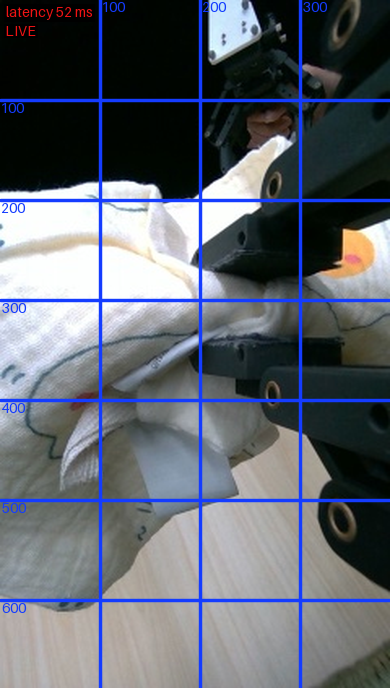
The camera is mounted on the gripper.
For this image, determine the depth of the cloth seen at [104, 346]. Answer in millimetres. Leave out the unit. 80
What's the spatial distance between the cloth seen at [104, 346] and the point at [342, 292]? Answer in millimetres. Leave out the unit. 61
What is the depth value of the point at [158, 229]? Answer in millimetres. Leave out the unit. 96
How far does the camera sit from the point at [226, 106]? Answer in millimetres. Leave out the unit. 398
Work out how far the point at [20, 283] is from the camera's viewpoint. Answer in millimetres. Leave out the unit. 79
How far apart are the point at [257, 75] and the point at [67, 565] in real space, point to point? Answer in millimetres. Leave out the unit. 457
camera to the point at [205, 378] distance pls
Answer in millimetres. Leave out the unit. 94
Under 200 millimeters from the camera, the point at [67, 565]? Yes.
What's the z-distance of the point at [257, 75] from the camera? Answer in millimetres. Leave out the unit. 374
